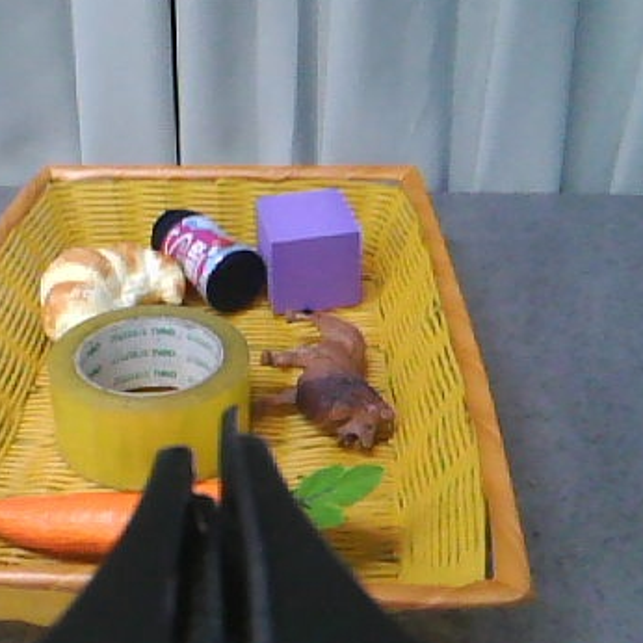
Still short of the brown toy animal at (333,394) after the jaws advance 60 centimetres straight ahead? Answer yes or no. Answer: No
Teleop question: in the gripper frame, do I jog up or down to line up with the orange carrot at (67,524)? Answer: To aim directly at the orange carrot at (67,524), the end effector must shift, in its own frame, down.
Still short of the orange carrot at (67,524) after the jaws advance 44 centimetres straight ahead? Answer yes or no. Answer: No
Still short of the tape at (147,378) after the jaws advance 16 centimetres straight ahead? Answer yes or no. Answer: Yes
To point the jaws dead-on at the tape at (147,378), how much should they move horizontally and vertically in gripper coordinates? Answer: The alignment correction needed for the tape at (147,378) in gripper coordinates is 1.4 inches left and 7.3 inches down.
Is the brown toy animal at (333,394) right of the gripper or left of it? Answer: Hmm, right.
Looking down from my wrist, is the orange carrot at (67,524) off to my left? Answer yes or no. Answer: Yes
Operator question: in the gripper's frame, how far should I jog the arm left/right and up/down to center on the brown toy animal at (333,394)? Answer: The gripper should go 2.7 inches right and 6.6 inches down.
